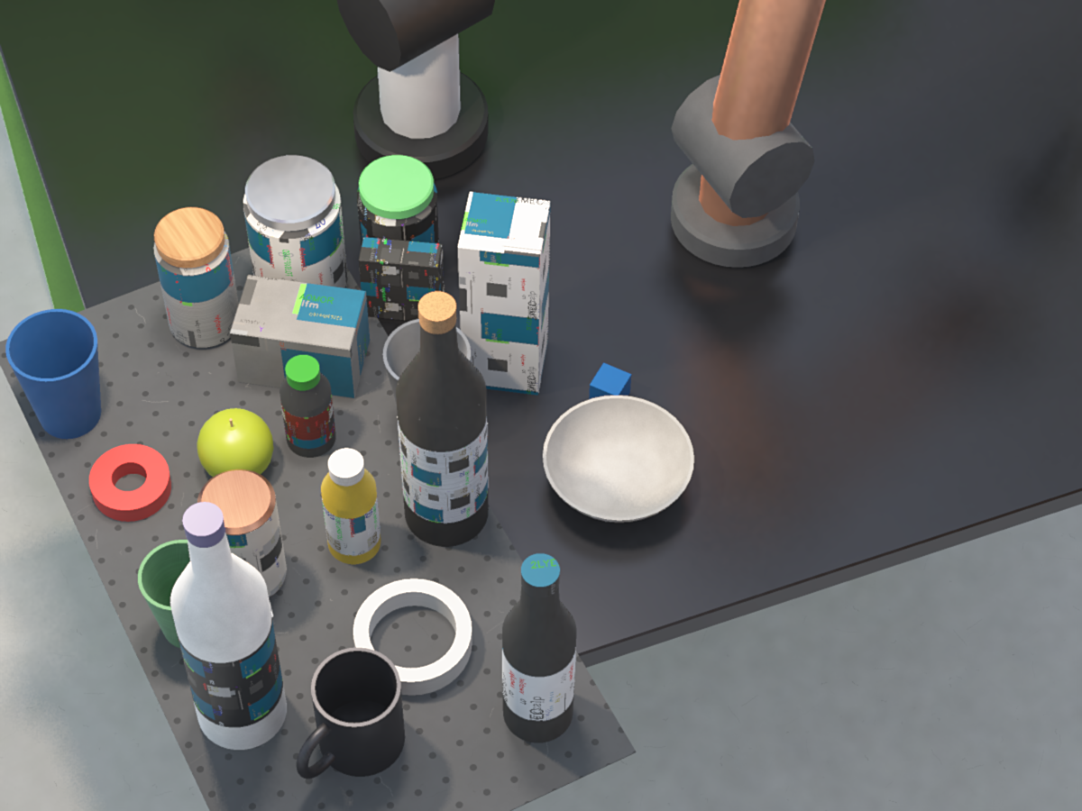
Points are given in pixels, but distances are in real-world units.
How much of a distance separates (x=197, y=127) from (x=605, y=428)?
56.2 centimetres

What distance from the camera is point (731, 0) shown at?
245.0 centimetres

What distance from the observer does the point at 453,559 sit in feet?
6.682

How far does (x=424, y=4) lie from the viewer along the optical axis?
212.8 cm

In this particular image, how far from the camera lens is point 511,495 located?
2079mm

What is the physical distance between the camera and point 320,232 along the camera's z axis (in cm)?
209.7

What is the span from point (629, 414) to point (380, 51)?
42.2 centimetres

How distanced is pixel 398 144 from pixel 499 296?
316 mm

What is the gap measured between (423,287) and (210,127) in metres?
0.343

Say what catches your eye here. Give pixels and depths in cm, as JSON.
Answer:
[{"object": "box", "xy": [300, 329], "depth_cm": 208.8}, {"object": "block", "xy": [609, 382], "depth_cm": 211.7}]

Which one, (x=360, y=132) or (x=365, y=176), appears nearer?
(x=365, y=176)

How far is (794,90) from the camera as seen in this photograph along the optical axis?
2.094 meters

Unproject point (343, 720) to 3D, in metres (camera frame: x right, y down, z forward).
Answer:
(-0.168, 0.267, 1.938)

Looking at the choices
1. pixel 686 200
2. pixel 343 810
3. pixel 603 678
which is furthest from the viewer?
pixel 603 678

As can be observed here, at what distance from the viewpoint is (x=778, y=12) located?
200.7 cm

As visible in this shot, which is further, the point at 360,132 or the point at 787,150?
the point at 360,132

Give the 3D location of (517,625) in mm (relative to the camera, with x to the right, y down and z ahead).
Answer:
(-19, 175, 1809)

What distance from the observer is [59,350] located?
209.6 centimetres
